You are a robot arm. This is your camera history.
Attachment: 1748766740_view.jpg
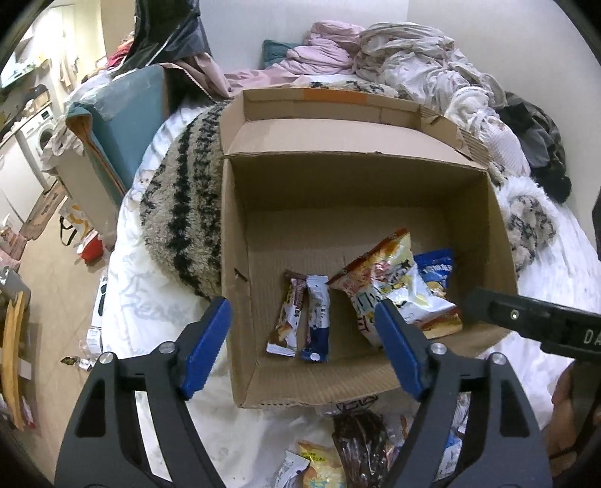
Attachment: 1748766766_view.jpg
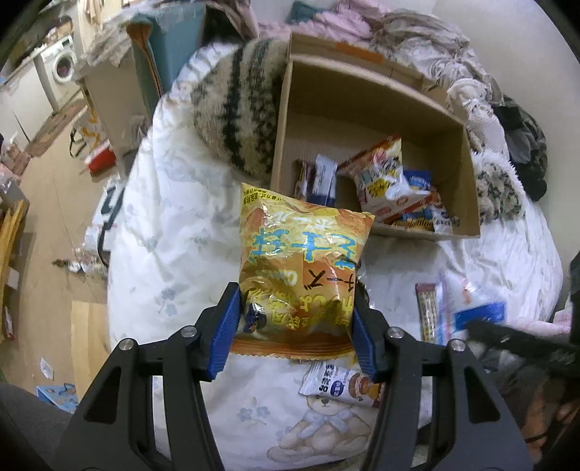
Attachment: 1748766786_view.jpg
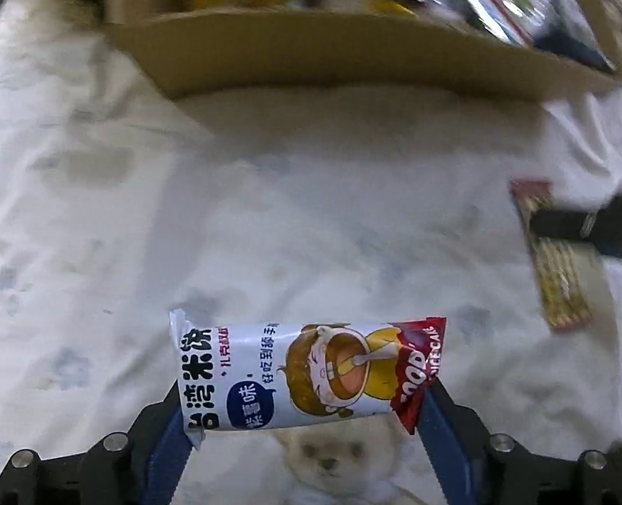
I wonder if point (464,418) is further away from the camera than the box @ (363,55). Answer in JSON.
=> {"answer": false}
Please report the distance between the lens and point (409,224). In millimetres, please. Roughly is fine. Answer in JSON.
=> {"answer_mm": 173}
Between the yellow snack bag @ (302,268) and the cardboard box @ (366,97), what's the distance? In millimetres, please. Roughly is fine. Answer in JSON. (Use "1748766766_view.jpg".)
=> {"answer_mm": 265}
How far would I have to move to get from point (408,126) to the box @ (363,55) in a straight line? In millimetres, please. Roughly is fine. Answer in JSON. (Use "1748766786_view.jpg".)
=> {"answer_mm": 54}
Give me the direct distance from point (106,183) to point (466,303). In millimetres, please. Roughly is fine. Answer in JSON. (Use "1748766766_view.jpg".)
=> {"answer_mm": 1286}
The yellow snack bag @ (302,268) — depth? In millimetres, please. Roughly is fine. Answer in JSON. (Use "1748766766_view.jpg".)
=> {"answer_mm": 98}
